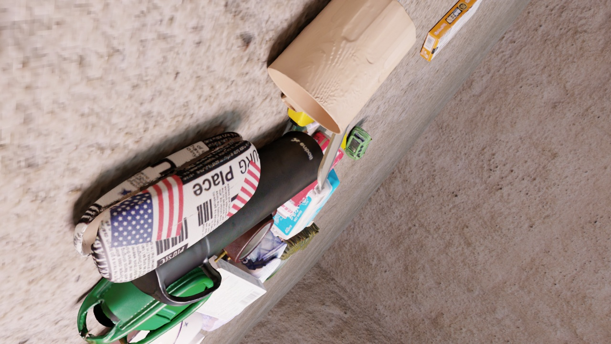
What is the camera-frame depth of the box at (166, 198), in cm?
34.1
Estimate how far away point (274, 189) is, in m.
0.414
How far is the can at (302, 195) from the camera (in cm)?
65.0
